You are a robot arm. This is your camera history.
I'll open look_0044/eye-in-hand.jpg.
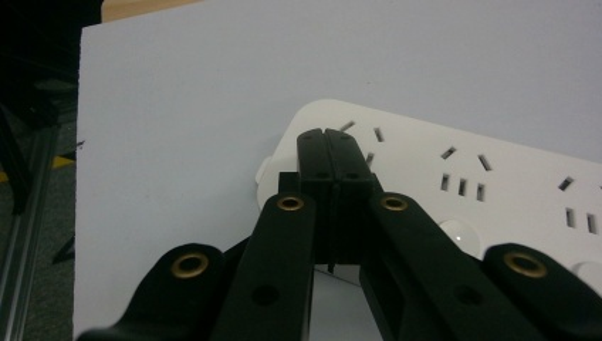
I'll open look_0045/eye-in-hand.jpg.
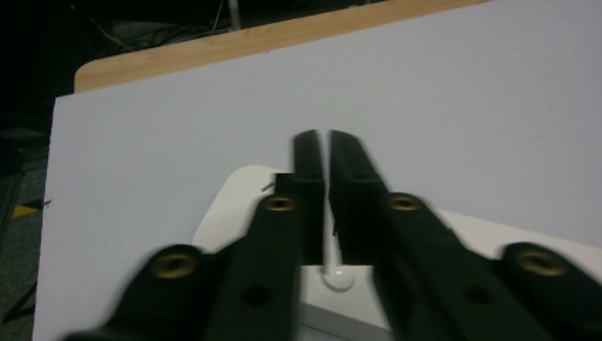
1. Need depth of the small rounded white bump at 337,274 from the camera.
13.7cm
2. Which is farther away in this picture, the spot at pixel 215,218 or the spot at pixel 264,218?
the spot at pixel 215,218
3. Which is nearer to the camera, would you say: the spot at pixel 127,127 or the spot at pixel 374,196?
the spot at pixel 374,196
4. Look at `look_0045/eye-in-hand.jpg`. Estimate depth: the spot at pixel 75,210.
19.8cm
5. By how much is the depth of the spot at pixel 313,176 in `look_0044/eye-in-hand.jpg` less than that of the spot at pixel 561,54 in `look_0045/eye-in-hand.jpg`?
24.5cm
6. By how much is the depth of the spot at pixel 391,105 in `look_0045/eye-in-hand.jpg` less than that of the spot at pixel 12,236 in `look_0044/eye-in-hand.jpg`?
60.5cm
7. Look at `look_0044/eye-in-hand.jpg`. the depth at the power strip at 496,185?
11.4cm
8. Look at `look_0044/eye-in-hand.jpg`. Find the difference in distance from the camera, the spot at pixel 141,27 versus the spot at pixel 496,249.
17.5cm
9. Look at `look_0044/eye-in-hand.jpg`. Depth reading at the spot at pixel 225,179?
15.8cm
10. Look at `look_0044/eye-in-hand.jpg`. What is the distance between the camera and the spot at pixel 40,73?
104.2cm
